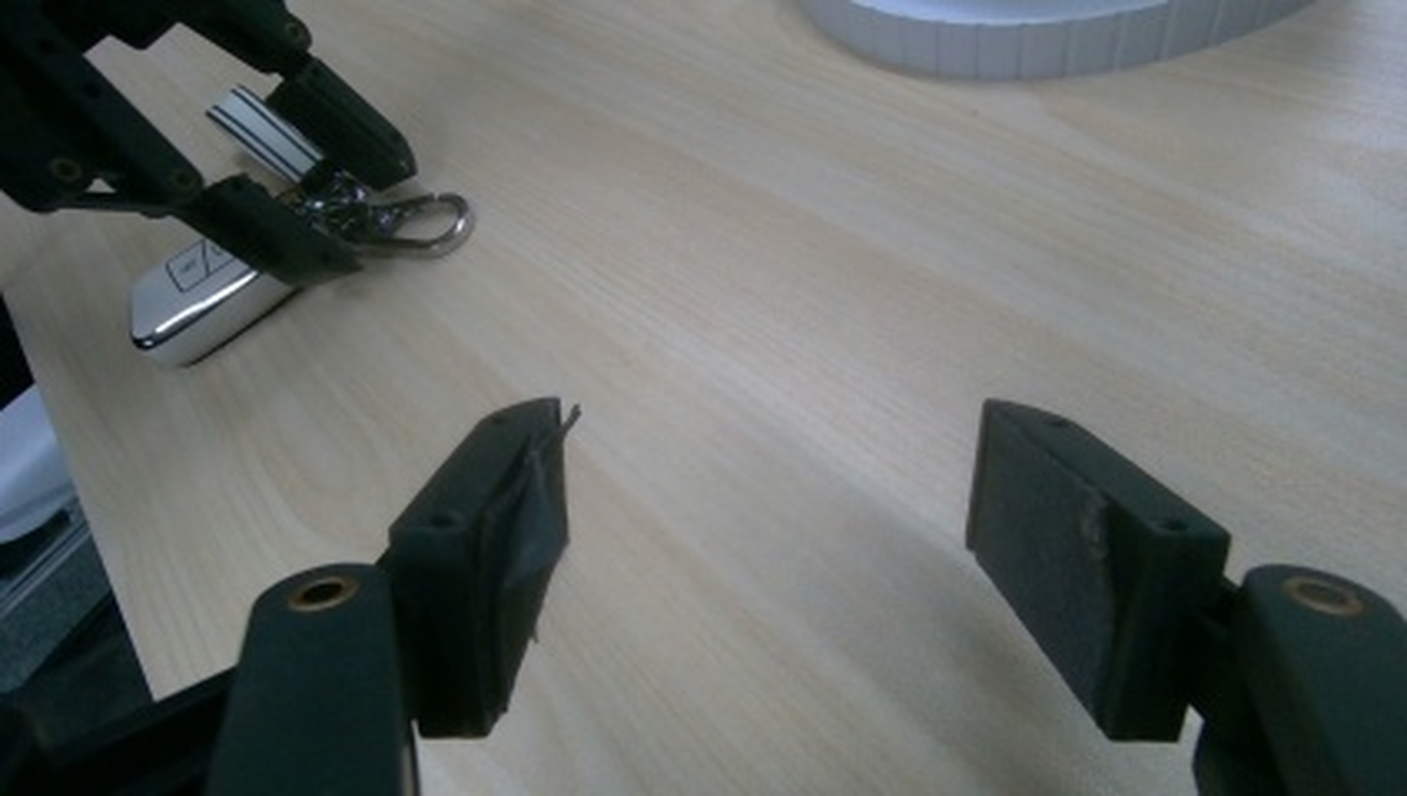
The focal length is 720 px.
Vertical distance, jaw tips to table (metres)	0.040
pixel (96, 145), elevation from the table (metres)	0.072
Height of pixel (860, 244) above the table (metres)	0.000
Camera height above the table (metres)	0.139
